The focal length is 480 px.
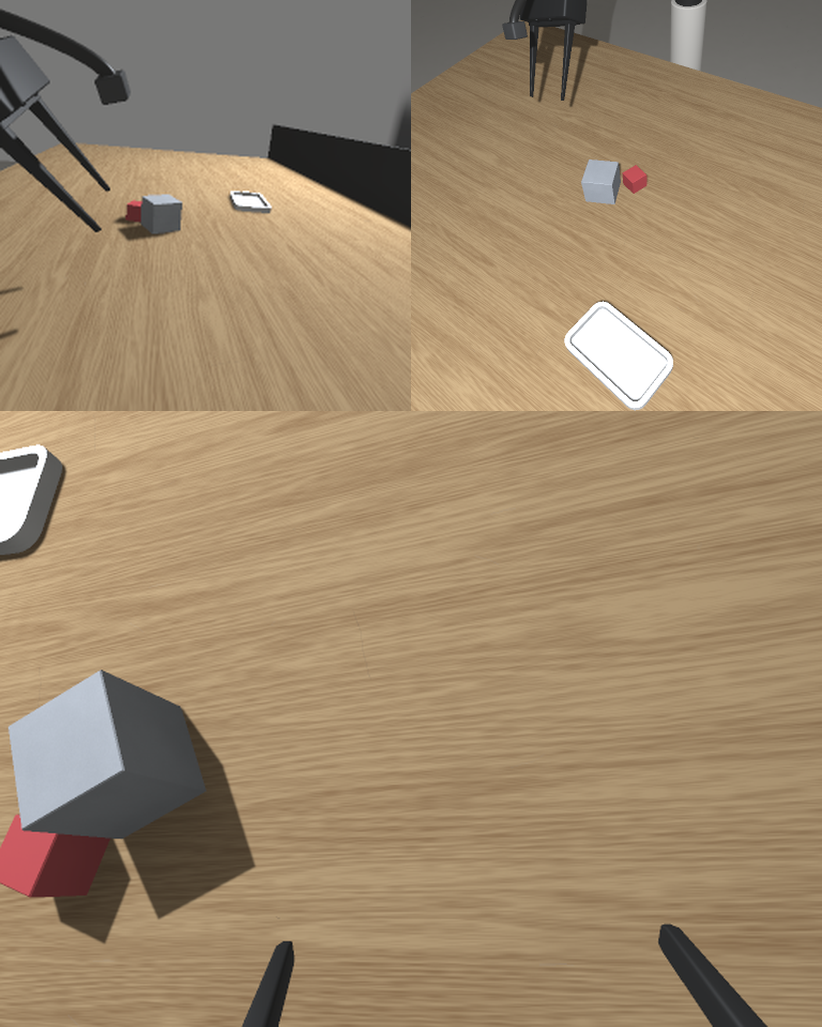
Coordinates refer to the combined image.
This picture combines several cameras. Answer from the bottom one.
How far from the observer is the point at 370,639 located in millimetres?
230

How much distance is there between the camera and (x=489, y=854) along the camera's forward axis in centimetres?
18.7

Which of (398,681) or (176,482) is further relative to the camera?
(176,482)

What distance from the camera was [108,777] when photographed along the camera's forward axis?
7.22 inches

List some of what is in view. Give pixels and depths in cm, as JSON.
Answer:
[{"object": "tray", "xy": [3, 499], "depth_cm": 33.8}, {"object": "cube", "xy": [47, 862], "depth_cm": 20.6}, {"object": "block", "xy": [103, 761], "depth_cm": 18.7}]

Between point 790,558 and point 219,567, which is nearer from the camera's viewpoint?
point 790,558

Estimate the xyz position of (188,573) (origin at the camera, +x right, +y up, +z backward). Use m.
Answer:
(-0.126, 0.083, -0.274)

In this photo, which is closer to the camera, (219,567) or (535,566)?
(535,566)

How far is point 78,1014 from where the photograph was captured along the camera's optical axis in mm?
211

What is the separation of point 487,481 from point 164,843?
0.235 meters

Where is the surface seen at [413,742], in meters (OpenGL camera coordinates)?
(0.001, -0.010, -0.209)

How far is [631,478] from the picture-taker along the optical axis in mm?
221

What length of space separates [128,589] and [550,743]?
25.5cm

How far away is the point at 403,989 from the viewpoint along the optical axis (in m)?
0.180

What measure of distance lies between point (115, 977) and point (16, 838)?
7.6cm

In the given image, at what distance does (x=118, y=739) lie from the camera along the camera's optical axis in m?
0.189

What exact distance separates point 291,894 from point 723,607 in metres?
0.211

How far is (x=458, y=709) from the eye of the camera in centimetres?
20.8
